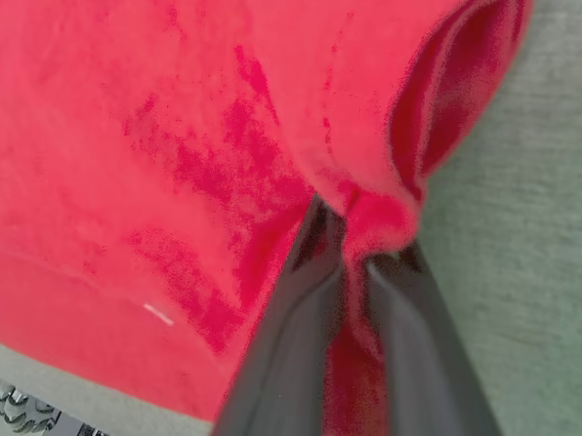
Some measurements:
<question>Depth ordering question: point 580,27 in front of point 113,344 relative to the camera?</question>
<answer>Yes.</answer>
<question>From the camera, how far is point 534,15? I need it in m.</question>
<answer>Approx. 0.082 m.</answer>
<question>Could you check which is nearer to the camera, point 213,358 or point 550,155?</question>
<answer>Point 550,155.</answer>
